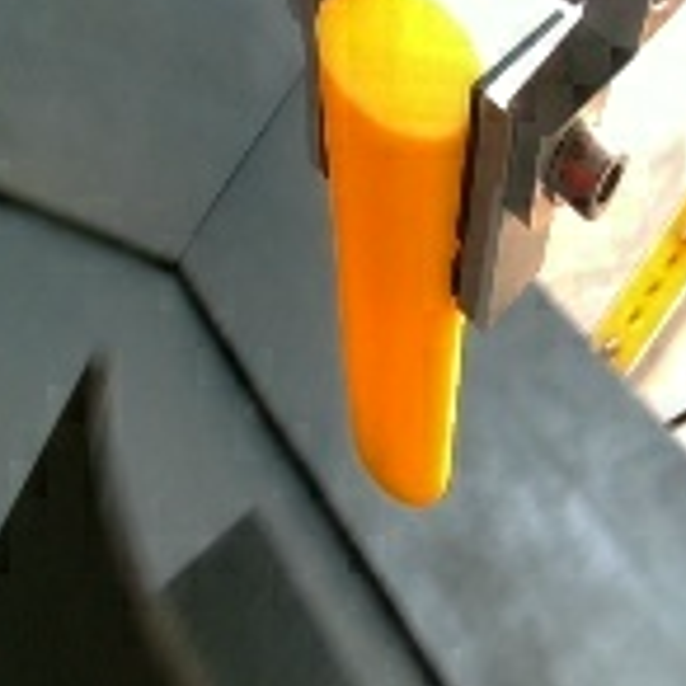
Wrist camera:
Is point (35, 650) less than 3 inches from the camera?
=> no
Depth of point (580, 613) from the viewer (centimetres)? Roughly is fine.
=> 38 centimetres
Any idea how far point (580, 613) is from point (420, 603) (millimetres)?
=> 85 millimetres
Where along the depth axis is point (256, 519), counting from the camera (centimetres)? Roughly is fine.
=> 28 centimetres
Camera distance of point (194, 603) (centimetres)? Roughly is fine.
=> 26 centimetres
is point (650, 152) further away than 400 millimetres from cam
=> yes
